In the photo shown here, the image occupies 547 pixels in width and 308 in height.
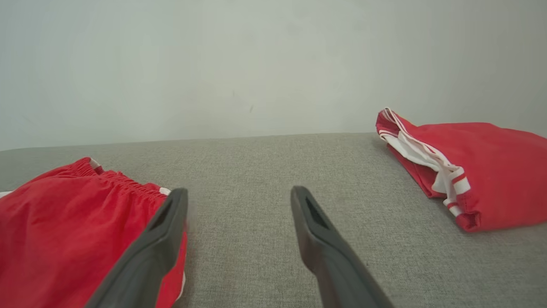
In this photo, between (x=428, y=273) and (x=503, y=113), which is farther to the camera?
(x=503, y=113)

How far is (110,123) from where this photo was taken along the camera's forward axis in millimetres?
580

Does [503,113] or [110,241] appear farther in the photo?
[503,113]

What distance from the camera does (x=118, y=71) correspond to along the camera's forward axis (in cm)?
53.0

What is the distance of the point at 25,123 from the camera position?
0.592 metres

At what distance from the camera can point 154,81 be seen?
53.6 cm

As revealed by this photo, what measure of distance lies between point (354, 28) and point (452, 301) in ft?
1.458

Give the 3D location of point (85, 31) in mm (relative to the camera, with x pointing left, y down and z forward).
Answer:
(369, -243, 500)

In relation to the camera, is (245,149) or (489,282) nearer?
(489,282)

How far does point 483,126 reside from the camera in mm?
329

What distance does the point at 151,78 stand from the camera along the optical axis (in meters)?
0.533

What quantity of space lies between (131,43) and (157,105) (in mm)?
125

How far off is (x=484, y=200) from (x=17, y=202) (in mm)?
345

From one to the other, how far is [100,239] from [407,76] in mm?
537

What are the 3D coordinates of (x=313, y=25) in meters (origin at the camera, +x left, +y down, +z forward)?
(-0.068, -0.219, 0.482)

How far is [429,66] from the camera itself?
1.635ft

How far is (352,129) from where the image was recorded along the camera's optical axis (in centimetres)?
55.6
